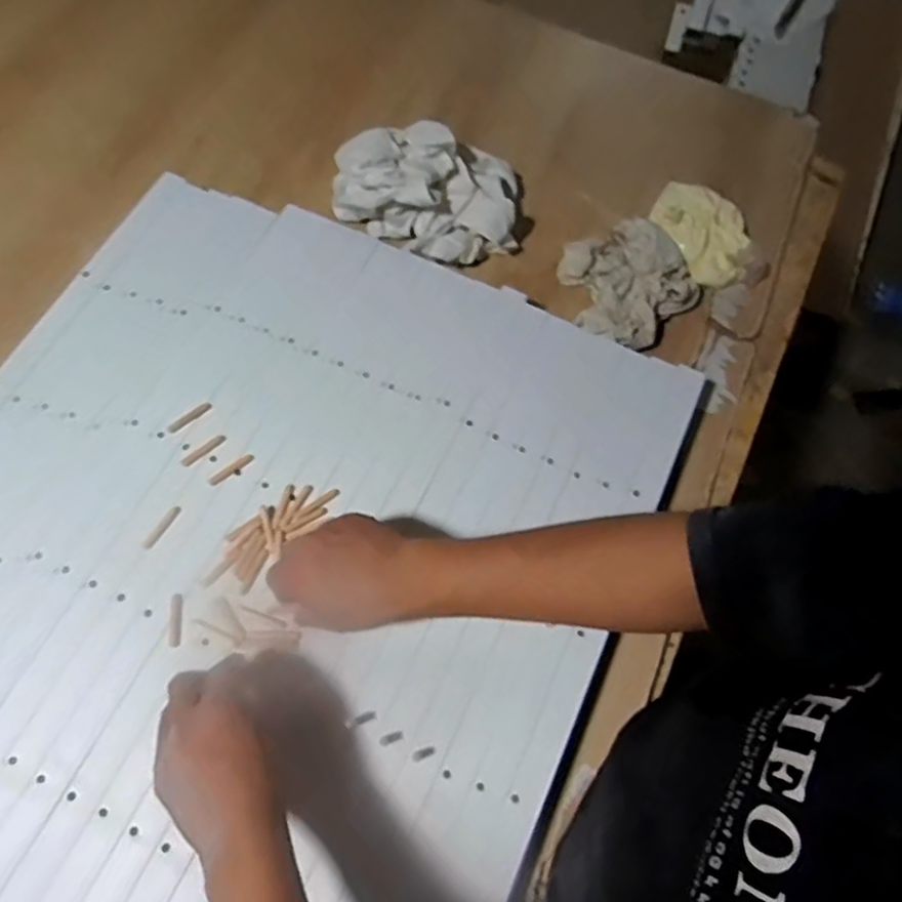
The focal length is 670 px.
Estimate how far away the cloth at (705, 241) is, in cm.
71.0
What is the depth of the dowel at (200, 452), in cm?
56.4
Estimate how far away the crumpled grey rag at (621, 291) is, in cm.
67.4
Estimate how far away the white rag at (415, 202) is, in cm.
67.9
